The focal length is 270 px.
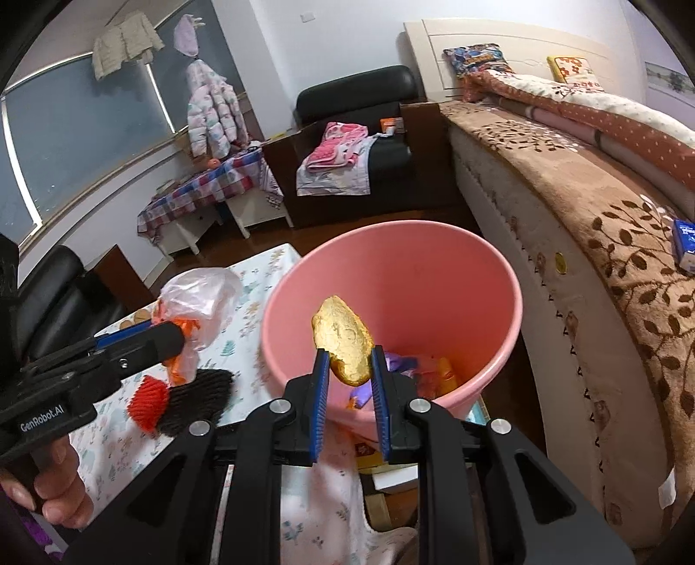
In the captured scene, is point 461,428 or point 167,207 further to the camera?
point 167,207

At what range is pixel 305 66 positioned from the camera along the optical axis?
1.40 meters

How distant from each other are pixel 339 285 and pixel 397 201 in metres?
1.09

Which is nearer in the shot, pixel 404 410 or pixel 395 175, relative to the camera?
pixel 404 410

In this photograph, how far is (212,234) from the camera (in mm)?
2036

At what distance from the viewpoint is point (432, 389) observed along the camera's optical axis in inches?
13.11

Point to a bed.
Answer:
(608, 244)

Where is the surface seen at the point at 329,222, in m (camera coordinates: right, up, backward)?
(-0.104, 0.355, -1.453)

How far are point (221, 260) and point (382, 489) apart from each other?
1.62m

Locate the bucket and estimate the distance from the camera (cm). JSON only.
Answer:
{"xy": [500, 304], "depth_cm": 20.3}

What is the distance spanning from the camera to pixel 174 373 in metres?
0.11

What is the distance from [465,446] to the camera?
0.209 ft

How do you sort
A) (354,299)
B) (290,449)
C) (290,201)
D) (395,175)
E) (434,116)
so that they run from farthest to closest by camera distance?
(290,201) > (395,175) > (434,116) > (354,299) > (290,449)

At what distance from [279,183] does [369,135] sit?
57.7 centimetres

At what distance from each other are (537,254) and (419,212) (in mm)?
901

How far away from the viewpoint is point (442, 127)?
3.300ft

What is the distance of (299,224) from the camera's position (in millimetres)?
1507

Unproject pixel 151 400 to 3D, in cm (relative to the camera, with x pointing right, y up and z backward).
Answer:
(-20.5, -11.8, -20.3)

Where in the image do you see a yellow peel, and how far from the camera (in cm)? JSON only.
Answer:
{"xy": [343, 339], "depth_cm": 13.8}

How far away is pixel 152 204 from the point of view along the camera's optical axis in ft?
5.28
